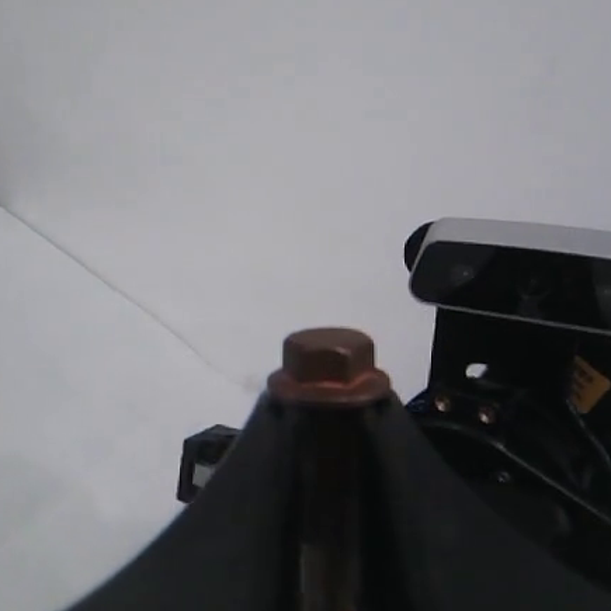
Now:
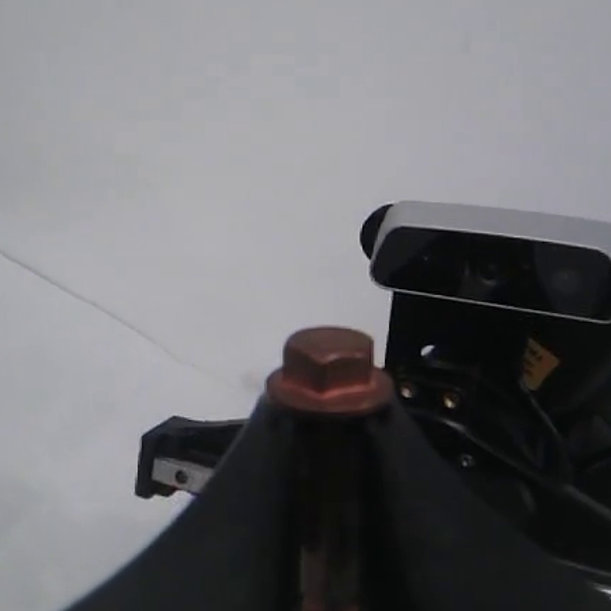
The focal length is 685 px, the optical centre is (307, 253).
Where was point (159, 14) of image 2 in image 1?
[241, 12]
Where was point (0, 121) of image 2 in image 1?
[66, 105]
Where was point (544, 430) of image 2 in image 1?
moved
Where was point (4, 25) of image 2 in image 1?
[84, 10]
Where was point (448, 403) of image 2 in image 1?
moved
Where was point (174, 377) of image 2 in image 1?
[209, 386]
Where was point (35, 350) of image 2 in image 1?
[73, 338]
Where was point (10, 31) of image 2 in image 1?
[89, 16]
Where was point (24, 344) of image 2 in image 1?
[62, 331]
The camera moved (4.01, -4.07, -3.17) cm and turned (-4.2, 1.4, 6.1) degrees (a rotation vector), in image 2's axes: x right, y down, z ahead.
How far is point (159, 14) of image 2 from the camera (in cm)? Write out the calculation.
Match in image 1: (241, 12)
Lens distortion: small
Without the rotation = (241, 12) rotated by (4.2, -1.4, -6.1) degrees = (193, -37)
Disparity in y = -37 - 14 = -51 px
Pixels from centre = -37 - 253 = -290 px
Depth = (focal length * move down - pixels from centre * move ahead) / disparity = (685 * (-4.07) - (-290) * (-3.17)) / (-51) = (-2787.95 - 919.3) / (-51) = -3707.25 / (-51) = 72.7 cm
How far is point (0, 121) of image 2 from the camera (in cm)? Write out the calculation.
Match in image 1: (66, 105)
Lens distortion: small
Without the rotation = (66, 105) rotated by (4.2, -1.4, -6.1) degrees = (25, 78)
Disparity in y = 78 - 121 = -43 px
Pixels from centre = 78 - 253 = -175 px
Depth = (focal length * move down - pixels from centre * move ahead) / disparity = (685 * (-4.07) - (-175) * (-3.17)) / (-43) = (-2787.95 - 554.75) / (-43) = -3342.7 / (-43) = 77.7 cm
